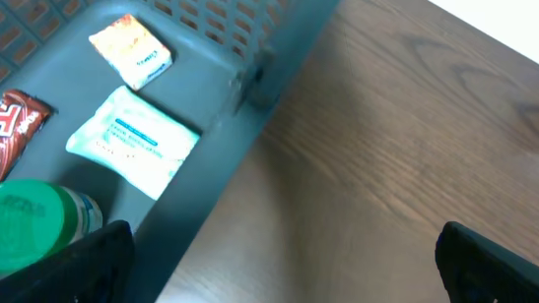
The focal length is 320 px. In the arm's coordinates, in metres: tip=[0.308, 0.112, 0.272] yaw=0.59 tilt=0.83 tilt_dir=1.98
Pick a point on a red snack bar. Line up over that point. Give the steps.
Red snack bar: pixel (18, 115)
Going straight down, the gripper lands at: (232, 242)
Offset right in the picture ~ -0.219 m
Offset up in the picture ~ 0.114 m
Picture right, in the arm's axes = (cos(yaw), sin(yaw)) = (cos(0.59), sin(0.59)) = (0.831, 0.556)
Picture up, in the arm's axes = (-sin(yaw), cos(yaw)) = (-0.556, 0.831)
Move = offset right * picture right + offset up * picture up = -0.219 * (0.831, 0.556) + 0.114 * (-0.556, 0.831) = (-0.245, -0.027) m
Target = tip + move = (0.308, 0.112) + (-0.245, -0.027) = (0.063, 0.085) m
Length of the move = sqrt((-0.245)**2 + (-0.027)**2) = 0.246 m
Lined up already (within 0.02 m)? 0.246 >= 0.02, so no
